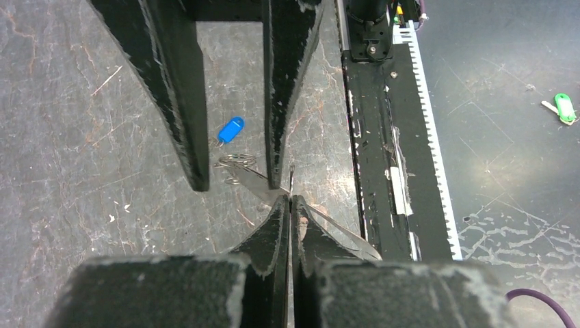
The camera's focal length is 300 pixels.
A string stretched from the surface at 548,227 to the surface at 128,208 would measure 0.59m.
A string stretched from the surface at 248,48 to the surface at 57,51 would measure 0.33m.
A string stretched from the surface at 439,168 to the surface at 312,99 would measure 0.22m.
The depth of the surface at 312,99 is 0.47m.
